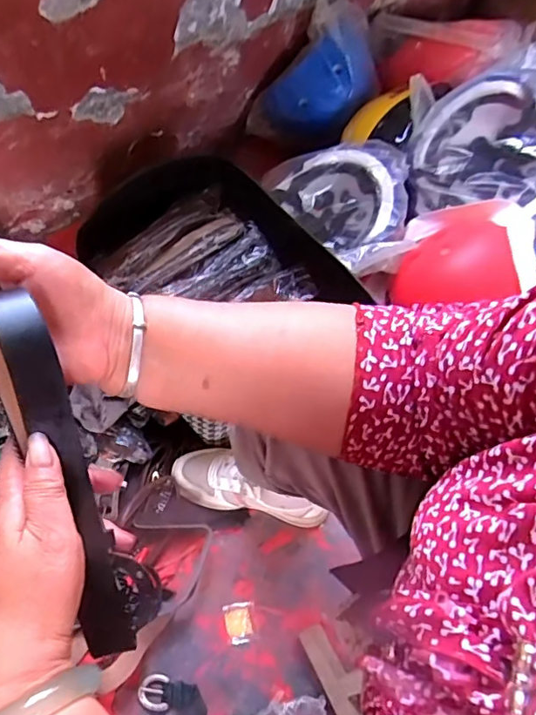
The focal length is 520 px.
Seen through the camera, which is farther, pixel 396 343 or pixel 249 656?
pixel 249 656

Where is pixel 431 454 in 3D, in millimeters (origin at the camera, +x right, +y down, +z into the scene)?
(93, 66, 348)

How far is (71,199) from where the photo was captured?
3.392 feet

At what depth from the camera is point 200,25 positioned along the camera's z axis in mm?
957

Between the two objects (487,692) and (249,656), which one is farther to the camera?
(249,656)

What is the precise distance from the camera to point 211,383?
319 millimetres

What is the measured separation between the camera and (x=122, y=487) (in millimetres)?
780

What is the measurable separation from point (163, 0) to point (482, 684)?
3.232ft

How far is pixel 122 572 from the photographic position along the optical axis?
29.4 cm

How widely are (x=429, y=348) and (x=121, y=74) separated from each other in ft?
2.694

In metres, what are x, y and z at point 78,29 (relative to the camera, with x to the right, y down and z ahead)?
(-0.304, -0.489, 0.810)

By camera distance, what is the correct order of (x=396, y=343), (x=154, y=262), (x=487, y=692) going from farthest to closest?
(x=154, y=262)
(x=396, y=343)
(x=487, y=692)

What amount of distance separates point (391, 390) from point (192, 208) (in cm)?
73.2

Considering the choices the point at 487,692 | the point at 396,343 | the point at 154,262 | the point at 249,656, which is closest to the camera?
the point at 487,692

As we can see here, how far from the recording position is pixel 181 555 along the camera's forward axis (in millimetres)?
764

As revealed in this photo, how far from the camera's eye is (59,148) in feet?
3.054

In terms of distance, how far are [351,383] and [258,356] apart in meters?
0.059

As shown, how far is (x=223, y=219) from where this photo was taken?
96.8 centimetres

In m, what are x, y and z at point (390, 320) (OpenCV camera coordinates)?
(0.068, -0.018, 0.357)

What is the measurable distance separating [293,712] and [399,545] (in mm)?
407

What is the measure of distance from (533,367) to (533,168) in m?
0.892

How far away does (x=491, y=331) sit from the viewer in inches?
11.97
